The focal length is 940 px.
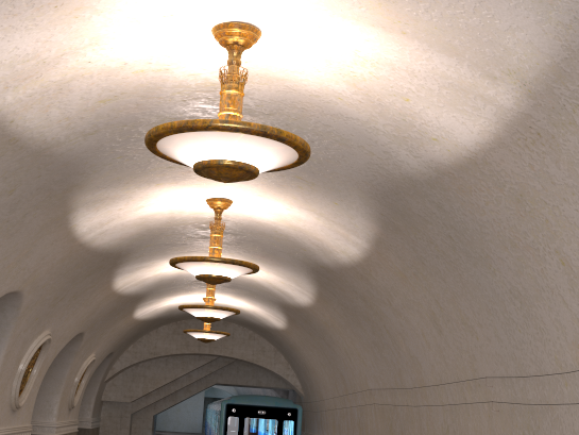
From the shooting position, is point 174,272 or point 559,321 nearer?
point 559,321

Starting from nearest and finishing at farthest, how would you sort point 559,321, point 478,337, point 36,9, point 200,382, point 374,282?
point 36,9
point 559,321
point 478,337
point 374,282
point 200,382

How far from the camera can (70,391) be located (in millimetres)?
18652

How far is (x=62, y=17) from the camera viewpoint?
5314 millimetres

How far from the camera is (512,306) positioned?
7755 mm

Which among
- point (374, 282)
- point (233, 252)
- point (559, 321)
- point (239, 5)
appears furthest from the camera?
point (233, 252)

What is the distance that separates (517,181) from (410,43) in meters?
1.33

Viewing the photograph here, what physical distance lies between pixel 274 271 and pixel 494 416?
20.1 feet

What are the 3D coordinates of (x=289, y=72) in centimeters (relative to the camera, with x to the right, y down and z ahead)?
(0, -98, 651)

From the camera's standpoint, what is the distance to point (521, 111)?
5529mm

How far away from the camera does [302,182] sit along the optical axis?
9.19 meters

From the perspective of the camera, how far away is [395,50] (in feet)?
18.7

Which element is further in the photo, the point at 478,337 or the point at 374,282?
the point at 374,282

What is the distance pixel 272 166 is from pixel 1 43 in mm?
1712

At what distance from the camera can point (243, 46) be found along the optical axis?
5.85 metres

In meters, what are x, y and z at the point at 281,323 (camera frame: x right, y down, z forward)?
(-0.18, 2.27, 20.06)

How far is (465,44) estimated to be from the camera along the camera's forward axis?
17.2 feet

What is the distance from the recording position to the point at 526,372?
8.00 metres

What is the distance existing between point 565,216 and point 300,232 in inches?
218

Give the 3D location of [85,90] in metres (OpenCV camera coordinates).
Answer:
(-1.41, -0.87, 6.51)

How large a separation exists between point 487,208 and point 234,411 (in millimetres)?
18446

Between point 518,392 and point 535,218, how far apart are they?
7.91 ft

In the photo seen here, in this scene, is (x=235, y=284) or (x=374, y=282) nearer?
(x=374, y=282)
